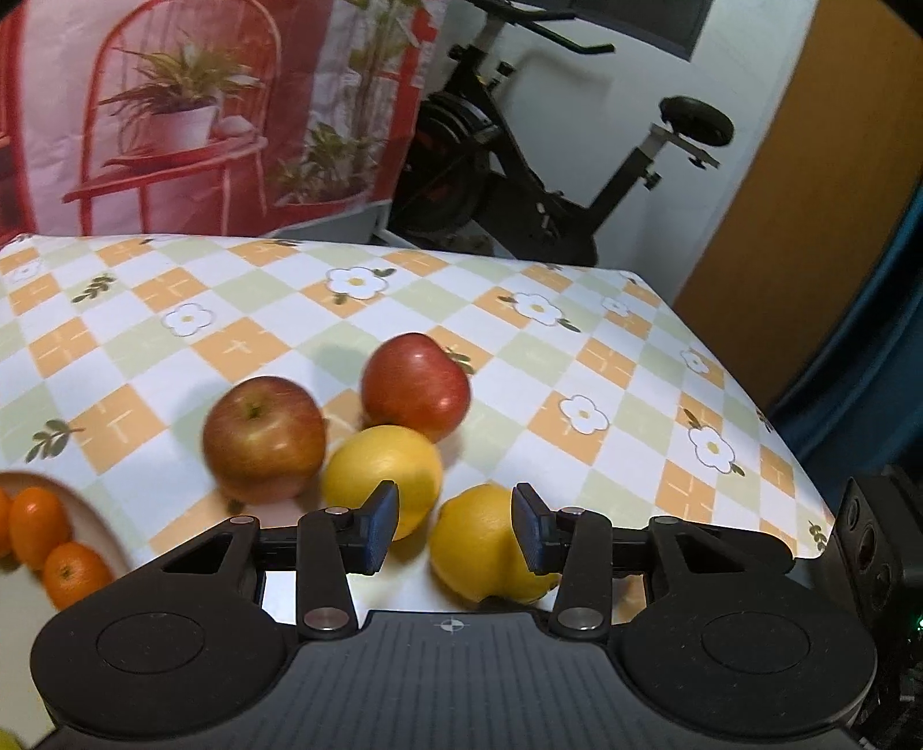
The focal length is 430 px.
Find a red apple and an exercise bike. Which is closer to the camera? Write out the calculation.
Red apple: at (416, 385), depth ≈ 23.3 cm
Exercise bike: at (524, 207), depth ≈ 116.7 cm
Depths: 23.3 < 116.7
Answer: red apple
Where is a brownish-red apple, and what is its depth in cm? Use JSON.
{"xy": [264, 439], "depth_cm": 17.9}
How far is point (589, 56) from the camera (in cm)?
103.7
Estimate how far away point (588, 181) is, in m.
1.26
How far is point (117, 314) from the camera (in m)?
0.27
